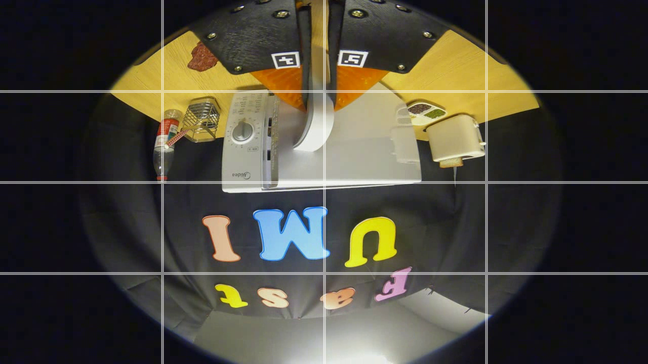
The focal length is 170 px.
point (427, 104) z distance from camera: 342 mm
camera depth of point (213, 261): 658 mm
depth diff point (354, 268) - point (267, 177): 489 mm
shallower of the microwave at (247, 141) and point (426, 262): the microwave at (247, 141)
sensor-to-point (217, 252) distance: 663 mm
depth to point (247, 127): 264 mm
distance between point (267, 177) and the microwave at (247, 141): 80 mm
